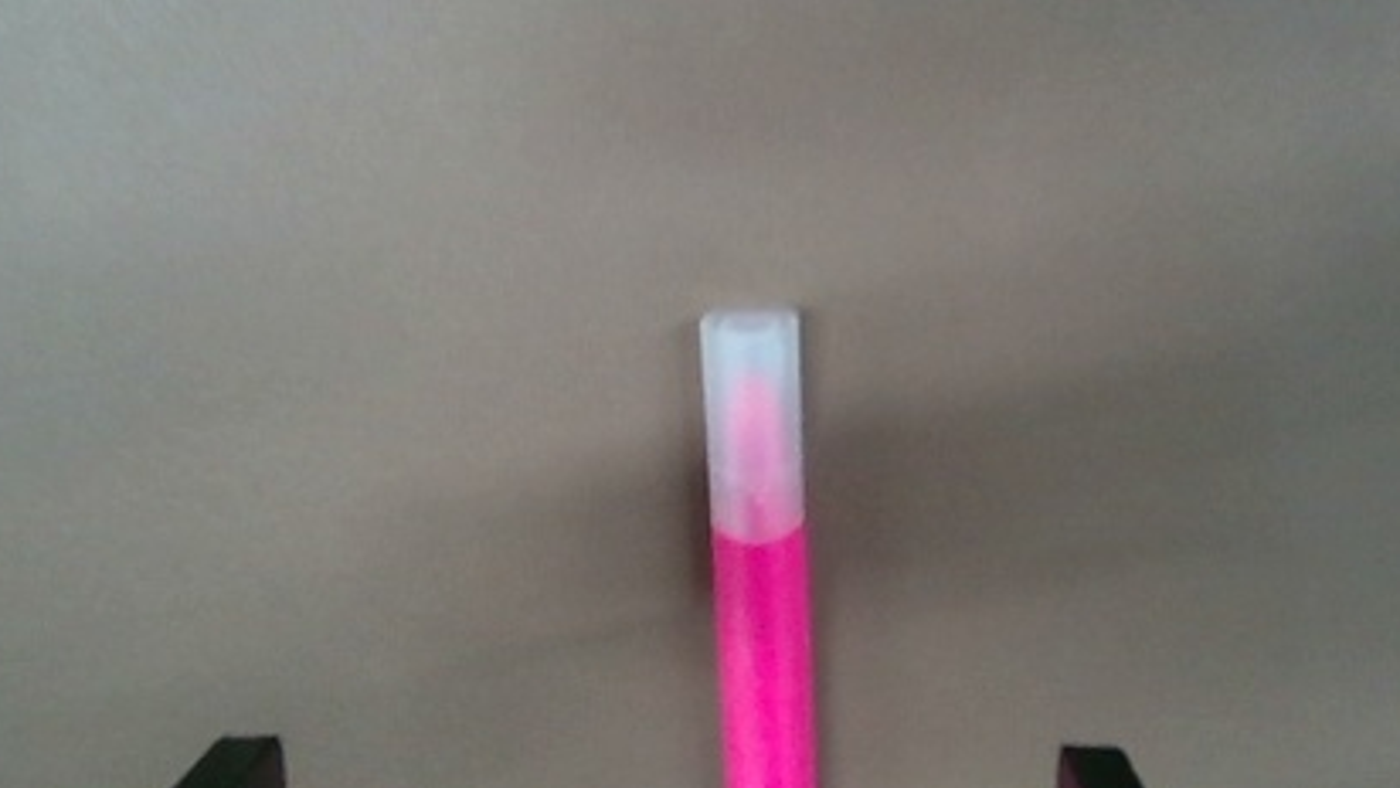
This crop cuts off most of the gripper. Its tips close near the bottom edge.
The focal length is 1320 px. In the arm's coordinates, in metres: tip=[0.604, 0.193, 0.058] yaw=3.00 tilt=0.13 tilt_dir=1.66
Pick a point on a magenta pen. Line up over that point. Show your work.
Magenta pen: pixel (752, 348)
Going straight down, the gripper lands at: (694, 562)
Error right in the picture ≈ 0.010 m
Error up in the picture ≈ 0.040 m
Picture right, in the arm's axes = (cos(yaw), sin(yaw)) = (cos(3.00), sin(3.00)) = (-0.990, 0.141)
Picture up, in the arm's axes = (-sin(yaw), cos(yaw)) = (-0.141, -0.990)
Move = error right · picture right + error up · picture up = 0.010 · (-0.990, 0.141) + 0.040 · (-0.141, -0.990) = (-0.016, -0.038) m
Target = tip + move = (0.604, 0.193) + (-0.016, -0.038) = (0.588, 0.155) m
Length of the move = √((-0.016)² + (-0.038)²) = 0.041 m
Lined up already (within 0.02 m)? 0.041 ≥ 0.02, so no
